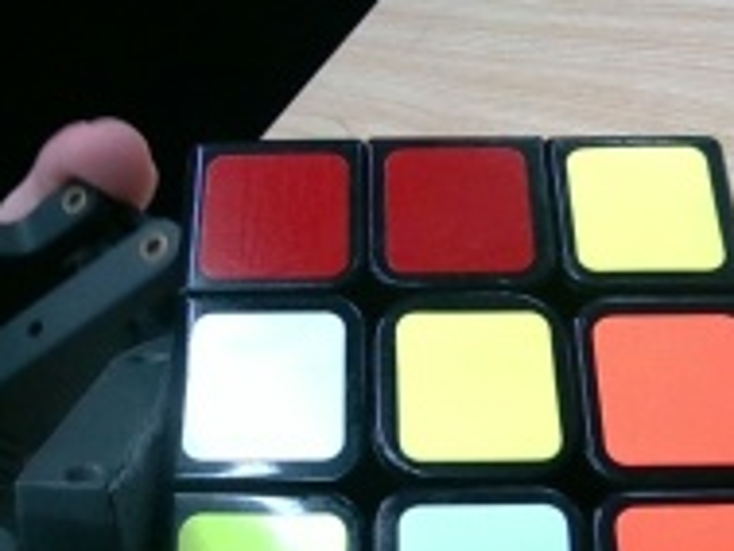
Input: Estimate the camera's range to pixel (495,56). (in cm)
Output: 38.3 centimetres
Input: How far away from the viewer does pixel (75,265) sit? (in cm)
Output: 14.5 centimetres
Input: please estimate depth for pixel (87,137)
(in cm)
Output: 14.7 centimetres
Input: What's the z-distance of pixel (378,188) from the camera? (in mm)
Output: 94 millimetres
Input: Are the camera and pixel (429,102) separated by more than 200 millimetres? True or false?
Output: true
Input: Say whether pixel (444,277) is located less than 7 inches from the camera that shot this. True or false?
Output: true
